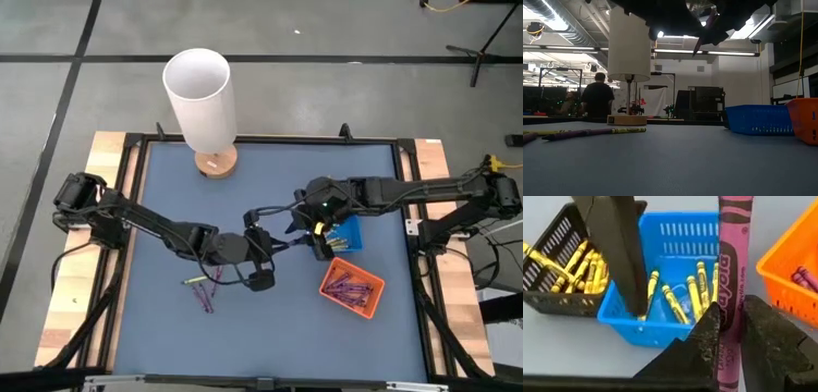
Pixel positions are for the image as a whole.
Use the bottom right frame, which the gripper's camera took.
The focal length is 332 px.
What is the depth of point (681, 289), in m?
0.36
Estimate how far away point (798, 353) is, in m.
0.07
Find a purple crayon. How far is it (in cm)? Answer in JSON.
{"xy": [732, 288], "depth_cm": 9.9}
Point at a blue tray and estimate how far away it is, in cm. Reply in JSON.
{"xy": [666, 246], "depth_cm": 39.4}
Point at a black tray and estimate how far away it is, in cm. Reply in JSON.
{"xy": [549, 276], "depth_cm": 37.5}
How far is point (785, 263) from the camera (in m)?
0.33
